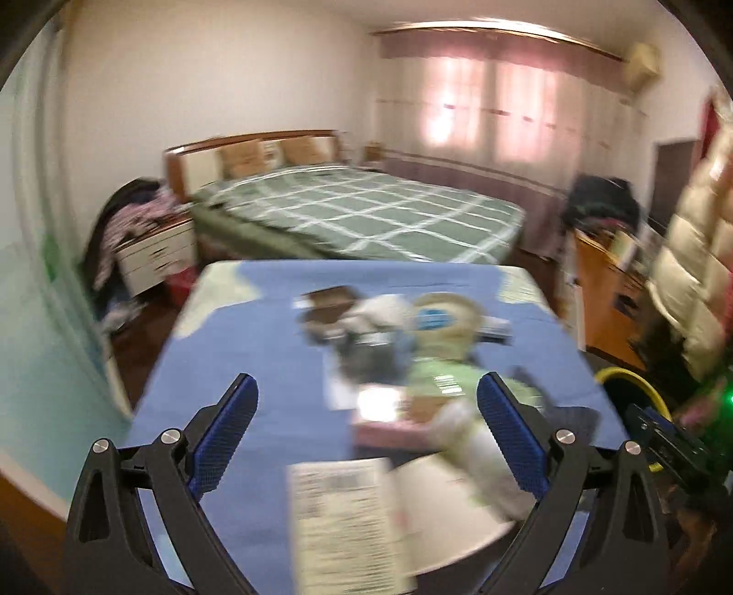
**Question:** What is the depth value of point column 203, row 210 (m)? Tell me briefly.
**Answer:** 1.66 m or so.

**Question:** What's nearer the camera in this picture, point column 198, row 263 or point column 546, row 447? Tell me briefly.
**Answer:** Point column 546, row 447 sits closer.

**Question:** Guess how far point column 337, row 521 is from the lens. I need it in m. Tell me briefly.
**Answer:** I'd say 0.15 m.

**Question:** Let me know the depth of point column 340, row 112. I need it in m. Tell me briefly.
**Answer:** The depth is 2.76 m.

